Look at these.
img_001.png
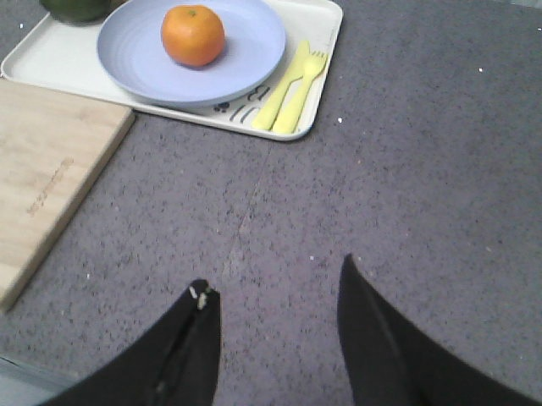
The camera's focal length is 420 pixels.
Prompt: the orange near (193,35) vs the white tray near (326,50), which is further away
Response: white tray

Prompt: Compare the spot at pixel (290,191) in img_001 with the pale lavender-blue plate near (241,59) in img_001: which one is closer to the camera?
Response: spot at pixel (290,191) in img_001

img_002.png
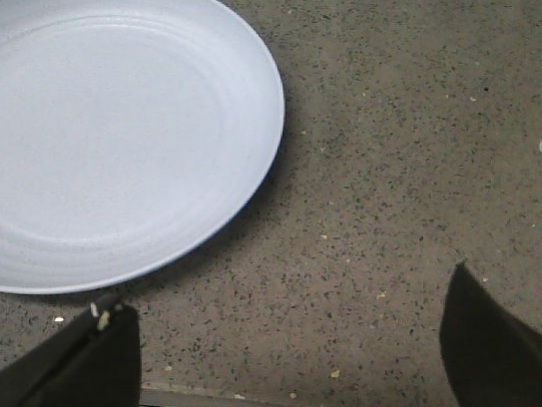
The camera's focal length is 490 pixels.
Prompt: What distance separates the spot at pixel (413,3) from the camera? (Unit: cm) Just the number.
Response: 37.6

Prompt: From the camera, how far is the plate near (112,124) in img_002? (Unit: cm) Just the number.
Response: 30.3

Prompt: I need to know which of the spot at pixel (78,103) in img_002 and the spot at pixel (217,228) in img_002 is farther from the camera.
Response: spot at pixel (78,103) in img_002

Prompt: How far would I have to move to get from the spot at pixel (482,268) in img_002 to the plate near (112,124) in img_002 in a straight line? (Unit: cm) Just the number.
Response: 23.0

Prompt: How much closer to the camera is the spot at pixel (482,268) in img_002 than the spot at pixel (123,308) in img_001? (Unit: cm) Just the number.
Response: 8.1

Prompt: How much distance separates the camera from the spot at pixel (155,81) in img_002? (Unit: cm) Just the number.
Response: 32.1

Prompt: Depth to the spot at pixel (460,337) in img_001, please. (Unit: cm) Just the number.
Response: 33.9

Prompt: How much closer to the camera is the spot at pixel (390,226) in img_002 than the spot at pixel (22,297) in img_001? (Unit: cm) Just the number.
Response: 7.8

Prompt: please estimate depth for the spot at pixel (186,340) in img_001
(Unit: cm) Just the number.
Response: 8.3

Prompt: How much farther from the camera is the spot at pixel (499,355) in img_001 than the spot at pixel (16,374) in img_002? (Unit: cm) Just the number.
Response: 25.1

